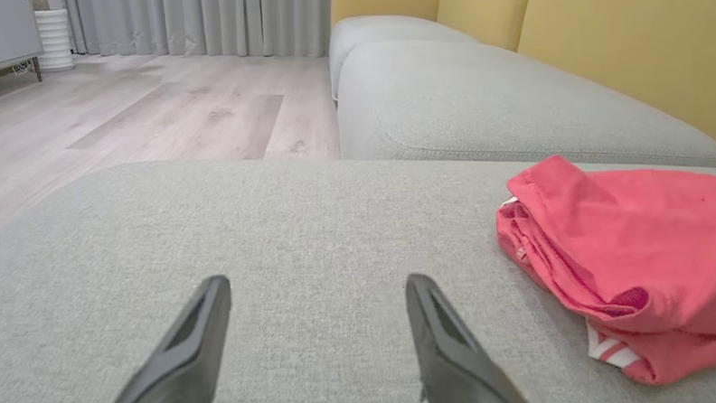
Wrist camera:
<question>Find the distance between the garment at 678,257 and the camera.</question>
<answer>In camera coordinates, the garment at 678,257 has a depth of 241 mm.</answer>
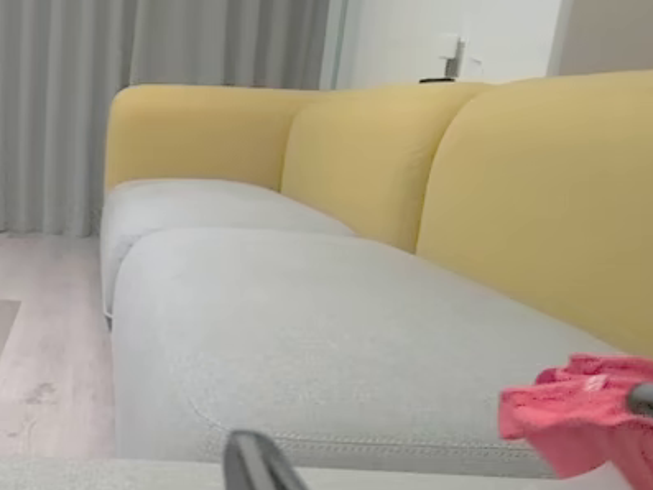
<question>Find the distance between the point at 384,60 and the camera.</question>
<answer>In camera coordinates, the point at 384,60 has a depth of 3099 mm.</answer>
